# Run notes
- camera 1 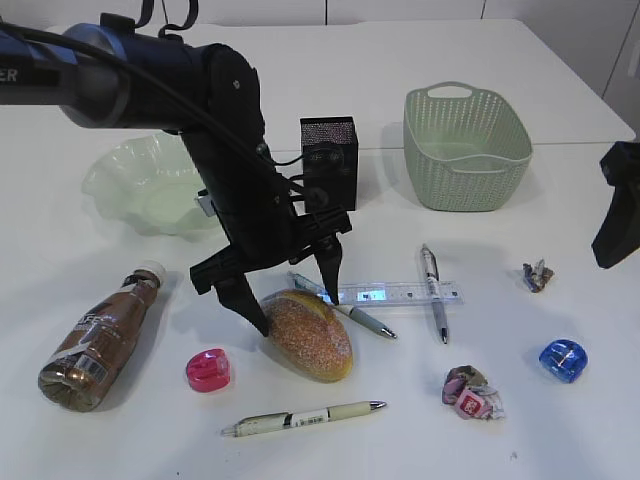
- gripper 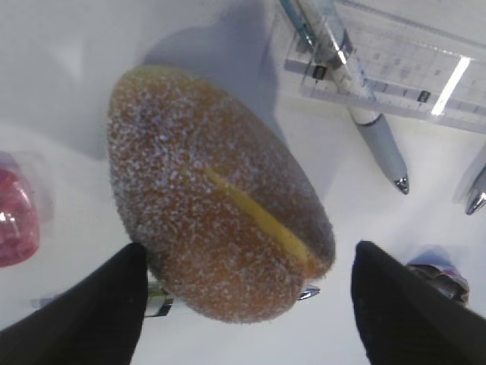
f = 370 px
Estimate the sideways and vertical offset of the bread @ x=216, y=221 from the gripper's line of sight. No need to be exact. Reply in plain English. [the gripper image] Shift 1 centimeter left and 2 centimeters up.
